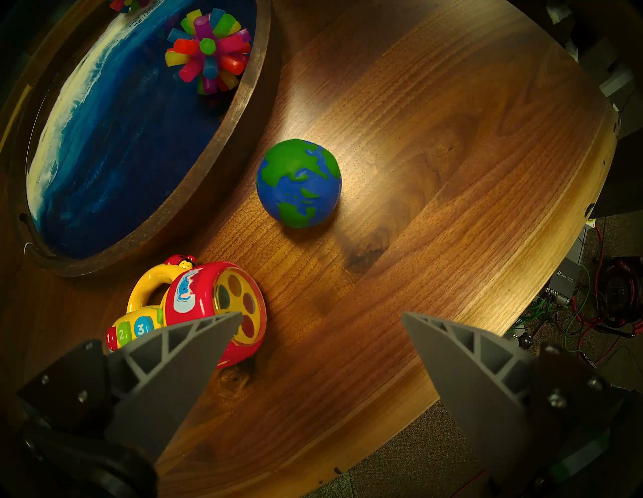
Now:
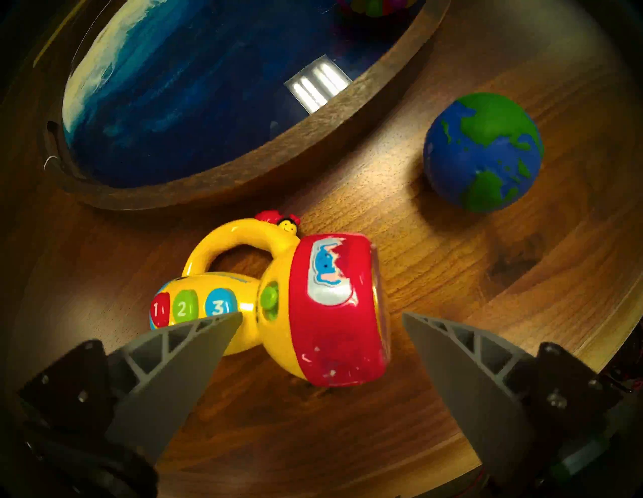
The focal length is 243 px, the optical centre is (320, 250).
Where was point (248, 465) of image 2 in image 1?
[212, 457]
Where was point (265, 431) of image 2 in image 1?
[214, 424]
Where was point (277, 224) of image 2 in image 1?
[178, 264]
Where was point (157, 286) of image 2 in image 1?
hidden
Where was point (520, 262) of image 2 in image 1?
[370, 252]
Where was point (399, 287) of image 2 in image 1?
[279, 291]
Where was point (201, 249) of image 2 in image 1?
[135, 293]
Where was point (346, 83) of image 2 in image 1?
hidden
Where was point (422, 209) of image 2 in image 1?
[284, 229]
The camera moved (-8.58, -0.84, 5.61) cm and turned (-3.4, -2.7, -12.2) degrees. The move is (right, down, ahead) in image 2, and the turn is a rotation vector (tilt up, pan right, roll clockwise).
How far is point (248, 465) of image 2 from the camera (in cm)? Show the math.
In image 1: (212, 457)
Lens distortion: too large to triangulate
Depth by eye ~ 18.5 cm
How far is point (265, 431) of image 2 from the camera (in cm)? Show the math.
In image 1: (214, 424)
Lens distortion: too large to triangulate
Depth by eye ~ 18.2 cm
